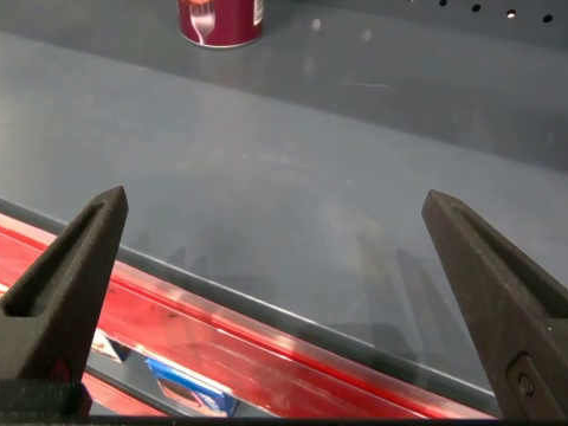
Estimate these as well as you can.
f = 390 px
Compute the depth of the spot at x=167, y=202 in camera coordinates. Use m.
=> around 0.188 meters
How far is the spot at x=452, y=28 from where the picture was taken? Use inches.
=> around 12.3 inches
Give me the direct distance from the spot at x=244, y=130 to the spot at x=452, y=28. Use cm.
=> around 20.1 centimeters
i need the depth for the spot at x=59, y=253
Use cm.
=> around 8.6 centimeters
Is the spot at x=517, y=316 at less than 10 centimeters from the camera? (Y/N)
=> Y
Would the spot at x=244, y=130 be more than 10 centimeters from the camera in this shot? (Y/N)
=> Y
